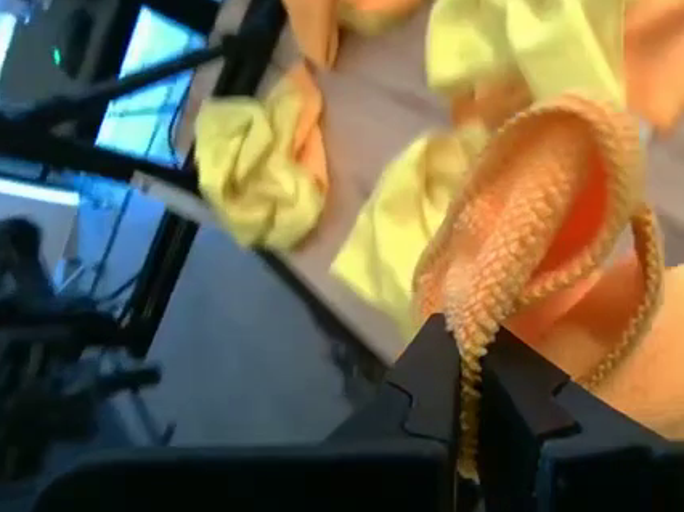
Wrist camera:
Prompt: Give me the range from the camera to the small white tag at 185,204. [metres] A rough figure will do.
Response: It's roughly 0.66 m from the lens.

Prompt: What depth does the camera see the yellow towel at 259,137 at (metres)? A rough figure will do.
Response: It's roughly 0.56 m from the lens.

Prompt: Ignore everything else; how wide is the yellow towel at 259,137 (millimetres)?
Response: 138 mm or so.

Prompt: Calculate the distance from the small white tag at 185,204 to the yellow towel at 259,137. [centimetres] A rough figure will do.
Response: It's about 17 cm.

